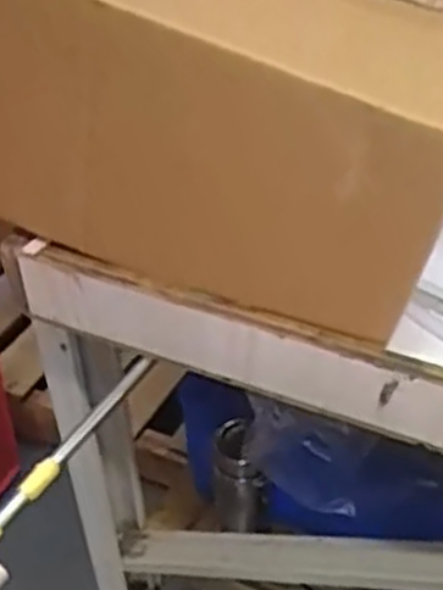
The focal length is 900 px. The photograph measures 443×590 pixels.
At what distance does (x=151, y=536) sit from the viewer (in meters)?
1.057

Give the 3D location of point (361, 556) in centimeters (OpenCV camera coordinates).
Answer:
(13.9, 25.9, 86.5)

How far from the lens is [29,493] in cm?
61.5

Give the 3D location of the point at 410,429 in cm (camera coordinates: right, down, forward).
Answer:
(13.2, 9.4, 61.9)

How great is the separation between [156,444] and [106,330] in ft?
2.848

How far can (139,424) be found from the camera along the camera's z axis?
151.6 cm

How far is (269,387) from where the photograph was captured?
64.5 cm

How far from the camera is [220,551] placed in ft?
3.234

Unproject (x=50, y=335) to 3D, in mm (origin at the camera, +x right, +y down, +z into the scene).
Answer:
(-142, 36, 778)

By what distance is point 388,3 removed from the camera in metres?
0.631

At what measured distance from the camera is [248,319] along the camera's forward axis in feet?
2.064

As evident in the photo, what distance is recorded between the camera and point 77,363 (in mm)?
821

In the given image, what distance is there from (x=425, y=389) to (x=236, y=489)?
513 mm

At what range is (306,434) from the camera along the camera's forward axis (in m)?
1.001

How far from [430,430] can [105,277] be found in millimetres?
256

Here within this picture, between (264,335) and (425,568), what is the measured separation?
1.120 ft
